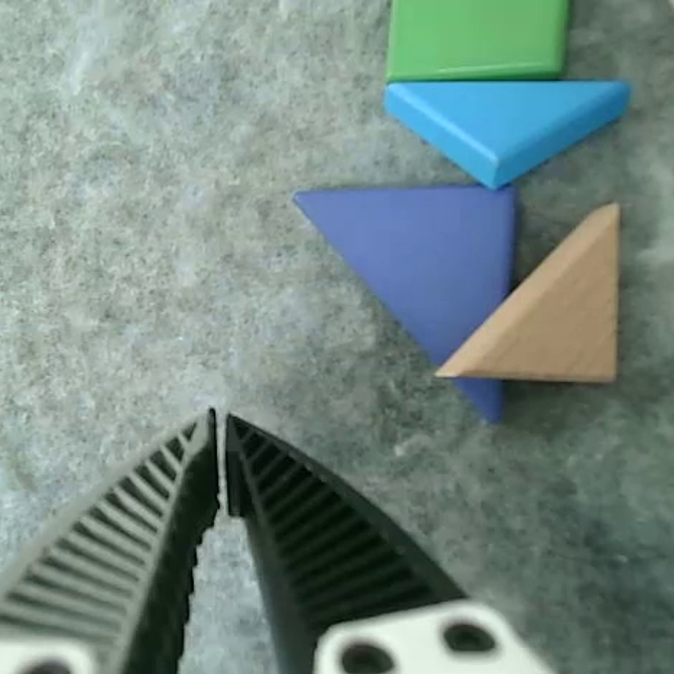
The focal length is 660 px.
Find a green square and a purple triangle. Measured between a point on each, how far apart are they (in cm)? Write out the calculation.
Green square: at (478, 36), depth ≈ 12.4 cm
Purple triangle: at (427, 261), depth ≈ 12.7 cm
Offset in the image plane ≈ 4.3 cm
Depth offset = 12.7 - 12.4 = 0.3 cm
Distance = √(offset in the image plane² + depth offset²) = √(4.3² + 0.3²) = 4.3 cm
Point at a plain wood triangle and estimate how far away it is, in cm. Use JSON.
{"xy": [550, 321], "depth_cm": 11.4}
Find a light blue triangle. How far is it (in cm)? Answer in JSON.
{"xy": [506, 119], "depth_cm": 12.1}
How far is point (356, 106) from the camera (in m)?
0.138
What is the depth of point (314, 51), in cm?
14.1
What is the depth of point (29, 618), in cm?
8.0
